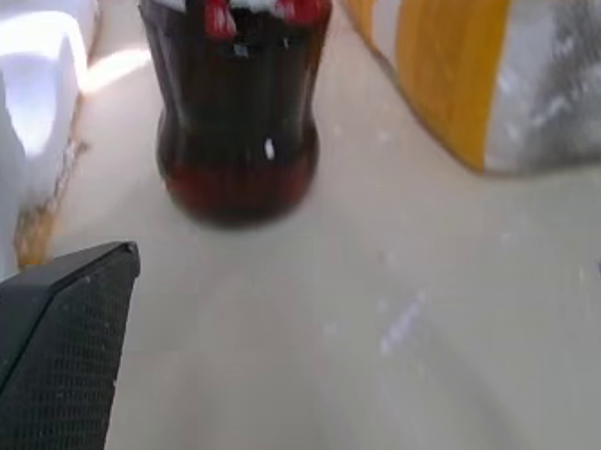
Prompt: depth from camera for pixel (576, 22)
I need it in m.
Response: 0.213 m

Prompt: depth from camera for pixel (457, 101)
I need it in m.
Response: 0.254 m

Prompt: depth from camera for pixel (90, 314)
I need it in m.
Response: 0.085 m

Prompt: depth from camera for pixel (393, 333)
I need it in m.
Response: 0.217 m

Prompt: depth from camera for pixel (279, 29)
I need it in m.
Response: 0.195 m

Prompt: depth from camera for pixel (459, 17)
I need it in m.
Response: 0.236 m

